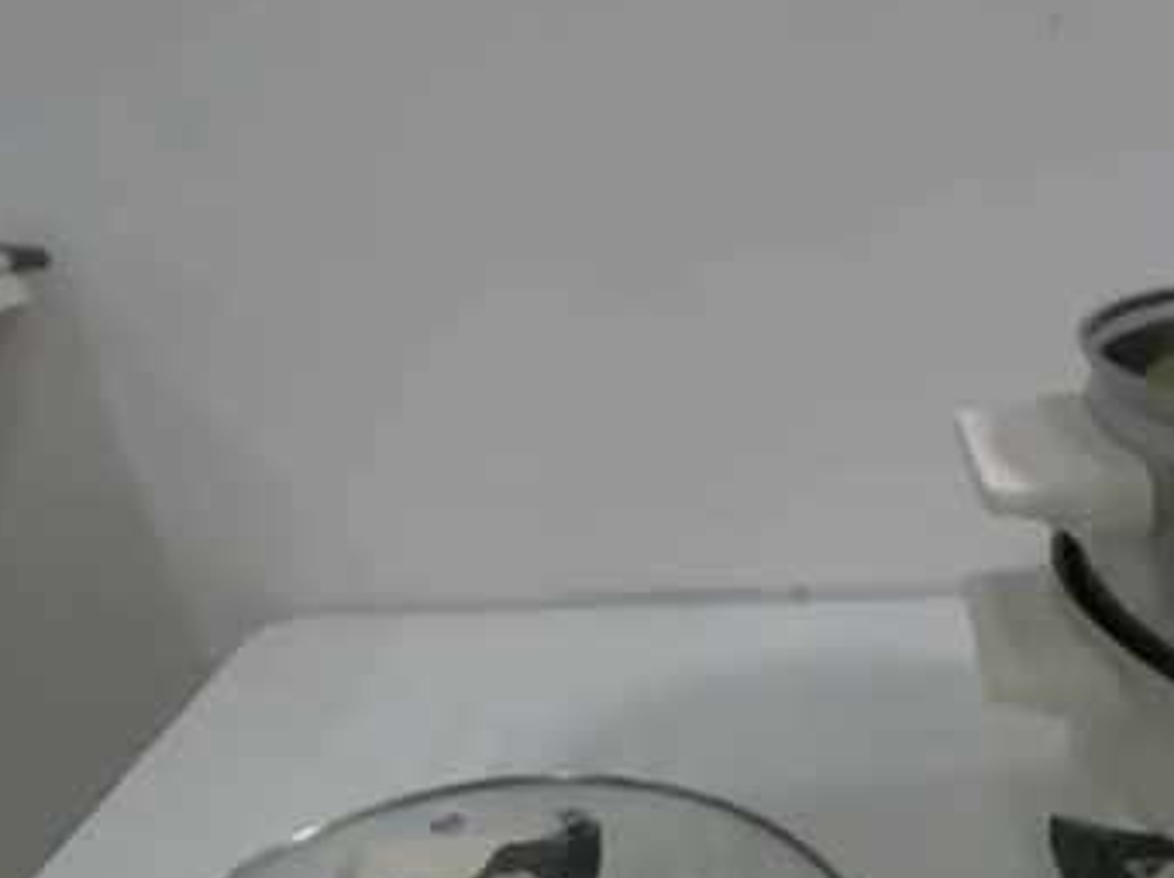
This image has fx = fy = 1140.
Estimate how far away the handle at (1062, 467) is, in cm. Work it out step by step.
Actual span ≈ 4.5 cm
Endpoints: (971, 478), (1138, 459)
Apparent span = √((1138 - 971)² + (478 - 459)²) = 168 px
Depth = focal length × actual span / apparent span = 1140 × 4.5 / 168 = 30.5 cm
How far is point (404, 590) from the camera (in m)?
0.705
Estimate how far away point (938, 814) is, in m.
0.493
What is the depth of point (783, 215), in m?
0.619
